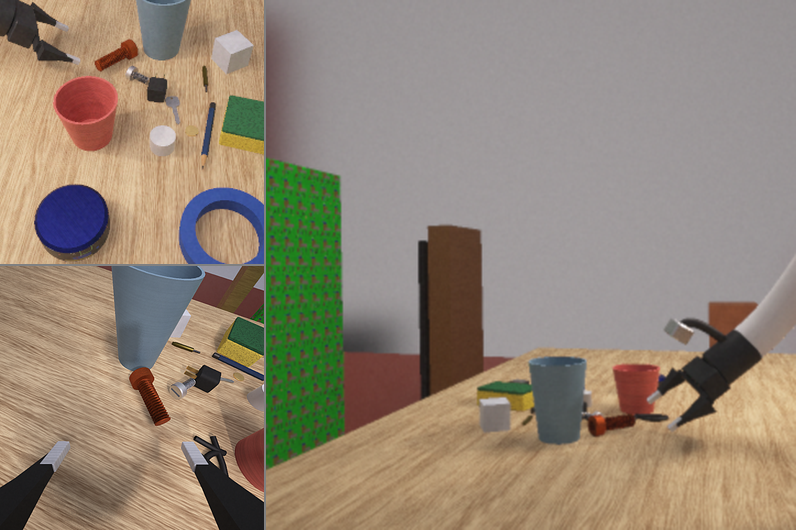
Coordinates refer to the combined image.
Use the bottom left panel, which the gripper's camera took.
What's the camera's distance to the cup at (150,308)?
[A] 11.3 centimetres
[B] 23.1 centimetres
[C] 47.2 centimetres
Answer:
[A] 11.3 centimetres
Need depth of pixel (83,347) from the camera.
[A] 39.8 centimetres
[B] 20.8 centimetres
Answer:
[B] 20.8 centimetres
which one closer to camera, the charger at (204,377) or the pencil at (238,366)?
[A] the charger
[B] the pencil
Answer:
[A] the charger
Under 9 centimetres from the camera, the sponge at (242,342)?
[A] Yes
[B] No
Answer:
[B] No
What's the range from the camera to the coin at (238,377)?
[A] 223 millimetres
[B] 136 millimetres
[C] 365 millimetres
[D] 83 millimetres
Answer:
[A] 223 millimetres
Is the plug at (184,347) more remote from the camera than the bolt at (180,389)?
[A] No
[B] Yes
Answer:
[B] Yes
